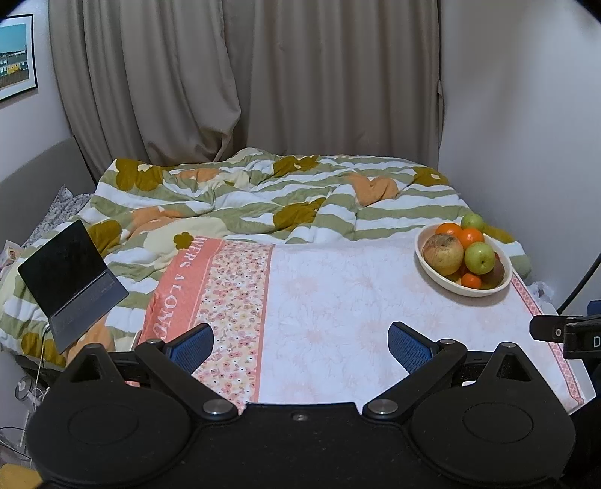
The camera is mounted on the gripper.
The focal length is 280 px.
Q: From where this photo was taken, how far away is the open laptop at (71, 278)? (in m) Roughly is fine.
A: ~0.70 meters
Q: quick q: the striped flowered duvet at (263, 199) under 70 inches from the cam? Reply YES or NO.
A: YES
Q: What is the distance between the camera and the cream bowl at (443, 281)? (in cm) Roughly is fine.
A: ~41 centimeters
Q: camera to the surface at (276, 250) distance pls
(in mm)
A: ~528 millimeters
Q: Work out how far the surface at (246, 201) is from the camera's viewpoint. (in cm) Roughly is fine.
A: ~102 centimeters
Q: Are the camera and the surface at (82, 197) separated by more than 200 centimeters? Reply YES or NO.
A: NO
